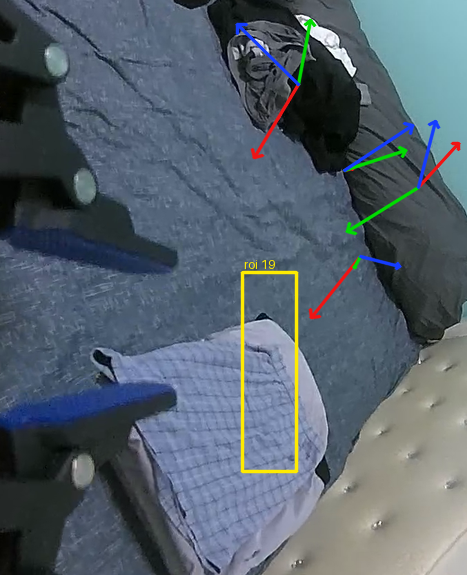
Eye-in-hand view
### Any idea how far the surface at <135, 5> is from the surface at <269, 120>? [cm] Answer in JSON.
{"estimate_cm": 40.3}

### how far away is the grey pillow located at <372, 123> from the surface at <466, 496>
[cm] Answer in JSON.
{"estimate_cm": 98.9}

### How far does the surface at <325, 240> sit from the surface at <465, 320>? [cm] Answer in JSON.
{"estimate_cm": 68.3}

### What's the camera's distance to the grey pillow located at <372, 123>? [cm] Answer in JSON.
{"estimate_cm": 110.8}

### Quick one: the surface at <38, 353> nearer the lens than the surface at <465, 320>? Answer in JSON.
{"estimate": true}

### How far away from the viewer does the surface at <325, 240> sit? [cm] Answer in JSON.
{"estimate_cm": 100.4}

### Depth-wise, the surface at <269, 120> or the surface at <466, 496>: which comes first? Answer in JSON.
{"estimate": "surface at <466, 496>"}

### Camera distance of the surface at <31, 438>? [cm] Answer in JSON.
{"estimate_cm": 7.2}

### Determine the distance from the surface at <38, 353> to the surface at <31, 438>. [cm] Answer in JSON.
{"estimate_cm": 39.3}

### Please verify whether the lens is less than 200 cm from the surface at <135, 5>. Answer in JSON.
{"estimate": true}

